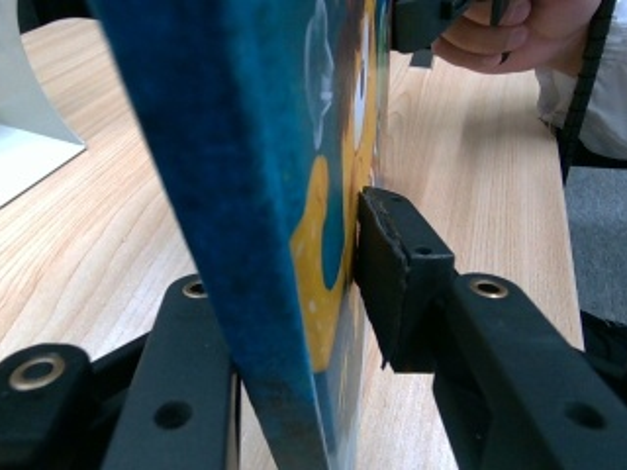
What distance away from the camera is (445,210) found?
0.27m

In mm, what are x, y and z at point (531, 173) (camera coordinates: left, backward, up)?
(-149, -298, 42)

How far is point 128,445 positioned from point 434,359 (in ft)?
0.19

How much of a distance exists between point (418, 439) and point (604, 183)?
136.4cm

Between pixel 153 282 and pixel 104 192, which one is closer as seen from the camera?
pixel 153 282

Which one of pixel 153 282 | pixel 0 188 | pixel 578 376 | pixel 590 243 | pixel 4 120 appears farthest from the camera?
pixel 590 243

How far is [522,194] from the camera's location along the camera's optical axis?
280 mm

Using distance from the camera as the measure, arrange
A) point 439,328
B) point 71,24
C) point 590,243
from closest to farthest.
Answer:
point 439,328, point 71,24, point 590,243

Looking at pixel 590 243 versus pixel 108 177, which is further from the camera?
pixel 590 243

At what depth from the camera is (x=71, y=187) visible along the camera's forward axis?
0.28 metres

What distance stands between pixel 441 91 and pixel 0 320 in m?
0.38

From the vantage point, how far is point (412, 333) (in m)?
0.08

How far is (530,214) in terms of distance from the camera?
0.27 m

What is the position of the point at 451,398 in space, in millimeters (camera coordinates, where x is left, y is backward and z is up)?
(-24, -76, -29)

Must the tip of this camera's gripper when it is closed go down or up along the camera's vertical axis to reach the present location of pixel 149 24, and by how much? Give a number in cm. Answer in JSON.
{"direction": "up", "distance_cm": 1.8}

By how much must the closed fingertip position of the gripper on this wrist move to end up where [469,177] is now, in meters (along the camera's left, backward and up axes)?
(-0.102, -0.183, 0.041)

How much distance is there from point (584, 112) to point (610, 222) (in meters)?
1.00

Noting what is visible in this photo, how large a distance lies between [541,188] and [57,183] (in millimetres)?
323

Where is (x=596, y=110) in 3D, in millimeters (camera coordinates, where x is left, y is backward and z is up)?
(-197, -305, 87)

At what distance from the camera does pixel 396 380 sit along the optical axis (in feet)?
0.59

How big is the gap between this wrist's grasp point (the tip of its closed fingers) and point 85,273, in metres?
0.17

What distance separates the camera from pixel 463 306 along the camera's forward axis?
0.07 meters

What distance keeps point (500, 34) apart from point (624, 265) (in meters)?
1.01

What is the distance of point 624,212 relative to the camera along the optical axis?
1.16 meters

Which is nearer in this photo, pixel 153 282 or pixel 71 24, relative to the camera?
pixel 153 282

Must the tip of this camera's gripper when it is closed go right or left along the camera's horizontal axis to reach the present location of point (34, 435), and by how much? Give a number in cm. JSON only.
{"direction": "left", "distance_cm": 3.6}

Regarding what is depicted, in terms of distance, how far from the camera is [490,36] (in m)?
0.23
